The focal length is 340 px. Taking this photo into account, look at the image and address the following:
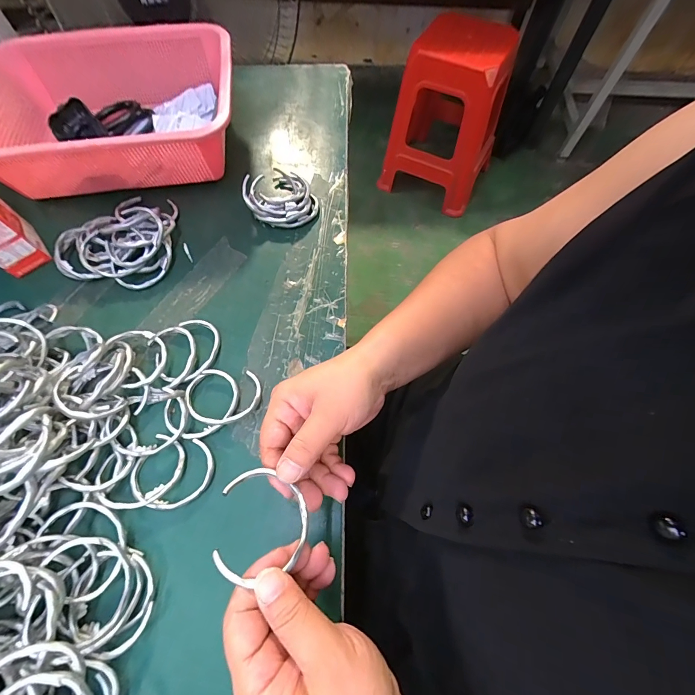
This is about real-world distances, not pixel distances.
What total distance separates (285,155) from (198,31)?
6.70 inches

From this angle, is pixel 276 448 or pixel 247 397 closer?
pixel 276 448

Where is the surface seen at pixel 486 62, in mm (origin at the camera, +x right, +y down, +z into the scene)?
(411, -847, 1027)

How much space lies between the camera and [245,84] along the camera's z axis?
0.526m

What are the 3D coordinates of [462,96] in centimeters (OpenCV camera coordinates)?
(36.1, -78.7, 108.3)

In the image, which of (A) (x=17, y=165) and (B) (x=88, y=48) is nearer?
(A) (x=17, y=165)

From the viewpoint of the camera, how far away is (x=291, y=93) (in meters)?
0.506

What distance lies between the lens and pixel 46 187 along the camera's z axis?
1.311 ft

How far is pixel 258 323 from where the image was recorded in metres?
0.348

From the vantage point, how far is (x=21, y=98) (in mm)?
445

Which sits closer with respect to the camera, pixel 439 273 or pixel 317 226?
pixel 439 273

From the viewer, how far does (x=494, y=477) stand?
0.185 metres

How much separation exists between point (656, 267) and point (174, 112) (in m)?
0.526

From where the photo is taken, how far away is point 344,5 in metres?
1.496

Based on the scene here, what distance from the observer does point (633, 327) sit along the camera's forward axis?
0.515 ft

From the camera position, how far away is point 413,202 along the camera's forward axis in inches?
54.82

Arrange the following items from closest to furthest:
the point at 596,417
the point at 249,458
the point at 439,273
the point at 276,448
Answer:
the point at 596,417 → the point at 276,448 → the point at 249,458 → the point at 439,273

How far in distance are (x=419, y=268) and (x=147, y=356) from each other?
1095mm

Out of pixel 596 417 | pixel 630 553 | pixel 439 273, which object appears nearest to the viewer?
pixel 630 553

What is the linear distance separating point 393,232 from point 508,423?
123.5cm

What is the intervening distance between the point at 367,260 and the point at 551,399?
1.152 metres

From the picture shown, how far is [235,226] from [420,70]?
977mm

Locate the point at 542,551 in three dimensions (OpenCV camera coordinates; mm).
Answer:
(89, 94, 153)
